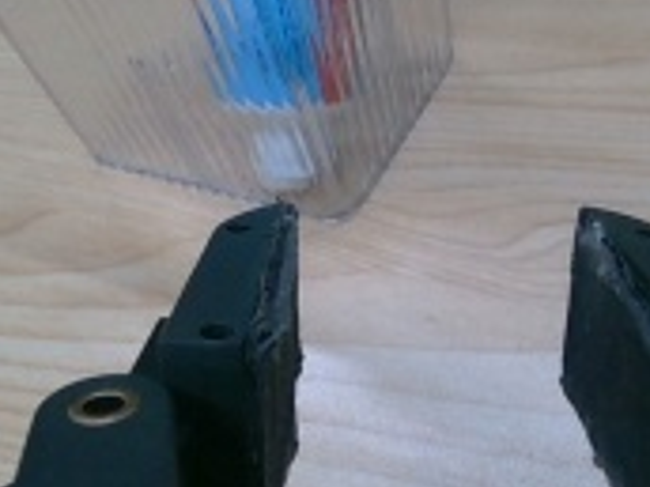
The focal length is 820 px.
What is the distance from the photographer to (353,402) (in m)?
0.193

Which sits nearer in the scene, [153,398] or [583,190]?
[153,398]

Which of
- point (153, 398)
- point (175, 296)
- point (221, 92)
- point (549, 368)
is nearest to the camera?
point (153, 398)

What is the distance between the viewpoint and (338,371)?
19.9 centimetres

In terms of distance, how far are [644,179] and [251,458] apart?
6.53 inches

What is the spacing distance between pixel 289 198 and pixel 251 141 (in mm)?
21

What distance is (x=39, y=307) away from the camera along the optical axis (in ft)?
0.784

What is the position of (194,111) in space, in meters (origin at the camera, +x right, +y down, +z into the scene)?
(-0.034, -0.035, 0.221)

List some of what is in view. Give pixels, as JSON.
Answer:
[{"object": "clear ribbed holder", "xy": [194, 1]}]

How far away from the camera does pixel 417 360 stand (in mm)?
195

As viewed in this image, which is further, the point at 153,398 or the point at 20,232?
the point at 20,232

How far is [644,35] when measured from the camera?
248mm

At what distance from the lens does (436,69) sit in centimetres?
25.3

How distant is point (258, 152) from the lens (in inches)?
8.79

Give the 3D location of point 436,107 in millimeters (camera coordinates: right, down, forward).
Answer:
(34, -42, 250)

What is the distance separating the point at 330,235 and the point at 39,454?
6.49 inches

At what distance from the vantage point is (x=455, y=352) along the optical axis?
194 mm

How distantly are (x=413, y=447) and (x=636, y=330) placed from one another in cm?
10.6
